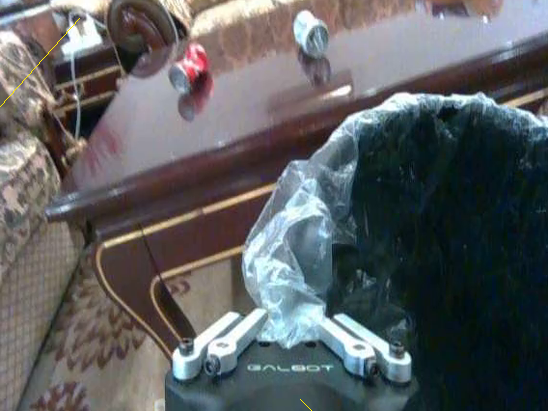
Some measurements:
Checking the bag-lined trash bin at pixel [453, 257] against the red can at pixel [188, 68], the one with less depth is the bag-lined trash bin.
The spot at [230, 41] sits 98.1 centimeters from the camera.
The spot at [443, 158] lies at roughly 20.4 centimeters from the camera.
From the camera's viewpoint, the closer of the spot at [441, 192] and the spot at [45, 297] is the spot at [441, 192].
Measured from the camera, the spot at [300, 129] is 51.3 centimeters away.
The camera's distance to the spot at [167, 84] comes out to 82.0 centimeters.
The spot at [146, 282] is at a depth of 63.7 centimeters.
